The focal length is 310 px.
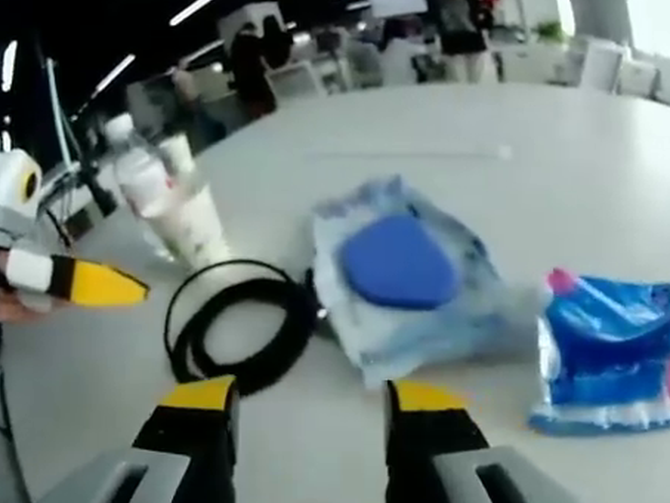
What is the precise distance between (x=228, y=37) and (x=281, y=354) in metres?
4.811

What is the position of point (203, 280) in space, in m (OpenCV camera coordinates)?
(-0.128, 0.029, 0.287)

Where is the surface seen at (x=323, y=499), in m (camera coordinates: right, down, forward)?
(-0.003, 0.119, 0.116)

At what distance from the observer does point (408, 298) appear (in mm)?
196

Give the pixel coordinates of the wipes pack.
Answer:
(618, 349)

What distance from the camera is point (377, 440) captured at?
0.137 metres

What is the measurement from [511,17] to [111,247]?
18.440ft

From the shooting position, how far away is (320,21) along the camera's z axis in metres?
3.340

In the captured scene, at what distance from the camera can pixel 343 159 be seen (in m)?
0.457

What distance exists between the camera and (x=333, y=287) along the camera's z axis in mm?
217

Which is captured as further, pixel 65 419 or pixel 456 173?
pixel 456 173

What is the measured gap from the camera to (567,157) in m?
0.314

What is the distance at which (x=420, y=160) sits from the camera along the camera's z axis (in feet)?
1.282

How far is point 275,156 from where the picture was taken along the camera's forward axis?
557 mm

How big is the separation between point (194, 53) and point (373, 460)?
5063mm

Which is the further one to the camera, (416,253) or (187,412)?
(416,253)

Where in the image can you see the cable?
[241,324]

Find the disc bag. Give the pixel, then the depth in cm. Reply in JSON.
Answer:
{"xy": [404, 271], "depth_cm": 21.6}

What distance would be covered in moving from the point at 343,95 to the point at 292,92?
1.836 m

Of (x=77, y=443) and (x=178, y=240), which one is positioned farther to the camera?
(x=178, y=240)

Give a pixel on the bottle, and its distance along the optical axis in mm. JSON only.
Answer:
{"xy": [142, 179], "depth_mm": 274}
